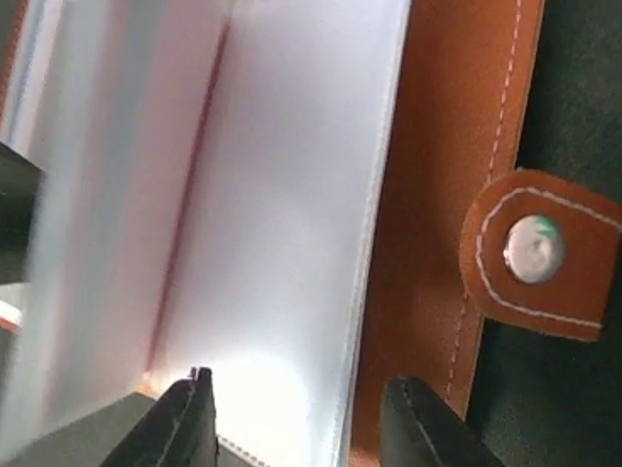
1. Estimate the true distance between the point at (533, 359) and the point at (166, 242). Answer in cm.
7.5 centimeters.
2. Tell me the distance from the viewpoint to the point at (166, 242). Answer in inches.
5.5 inches.
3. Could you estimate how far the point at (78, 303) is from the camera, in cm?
11.4 centimeters.
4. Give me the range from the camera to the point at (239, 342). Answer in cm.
13.1 centimeters.
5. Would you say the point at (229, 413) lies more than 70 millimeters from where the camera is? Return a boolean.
True
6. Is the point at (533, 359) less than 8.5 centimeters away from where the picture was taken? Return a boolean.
False
